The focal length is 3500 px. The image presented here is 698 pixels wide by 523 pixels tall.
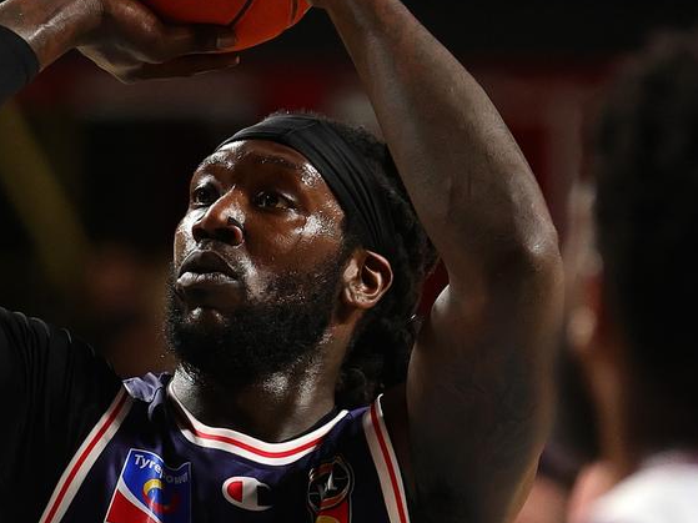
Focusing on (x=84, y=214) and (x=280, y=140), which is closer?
(x=280, y=140)

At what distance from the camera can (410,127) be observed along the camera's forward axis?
16.3 ft

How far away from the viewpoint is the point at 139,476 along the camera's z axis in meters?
5.11

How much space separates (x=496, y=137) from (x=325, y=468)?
0.58 m

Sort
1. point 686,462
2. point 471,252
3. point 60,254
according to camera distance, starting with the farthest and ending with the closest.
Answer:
point 60,254 > point 471,252 > point 686,462

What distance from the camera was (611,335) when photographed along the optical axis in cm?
316

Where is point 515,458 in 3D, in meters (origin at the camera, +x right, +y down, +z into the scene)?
(0.23, 0.28, 4.96)

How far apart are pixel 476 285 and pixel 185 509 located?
21.9 inches

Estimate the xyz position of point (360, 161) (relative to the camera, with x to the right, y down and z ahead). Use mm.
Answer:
(19, -165, 5798)

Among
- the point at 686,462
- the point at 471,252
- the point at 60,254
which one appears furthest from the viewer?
the point at 60,254

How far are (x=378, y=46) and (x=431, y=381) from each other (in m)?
0.50

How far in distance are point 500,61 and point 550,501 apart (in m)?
8.51

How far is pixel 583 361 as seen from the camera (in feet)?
11.8

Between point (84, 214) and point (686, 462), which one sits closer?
point (686, 462)

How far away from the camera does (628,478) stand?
3.18 metres

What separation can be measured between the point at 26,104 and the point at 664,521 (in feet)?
50.8

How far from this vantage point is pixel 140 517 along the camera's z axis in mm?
5008

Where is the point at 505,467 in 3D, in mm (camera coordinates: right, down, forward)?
(221, 292, 4961)

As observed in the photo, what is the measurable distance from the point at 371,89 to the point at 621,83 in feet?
6.35

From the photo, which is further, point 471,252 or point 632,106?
point 471,252

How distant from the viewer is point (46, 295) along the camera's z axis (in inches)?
682

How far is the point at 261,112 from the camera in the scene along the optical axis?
59.6 feet

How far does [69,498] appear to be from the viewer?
5014 millimetres
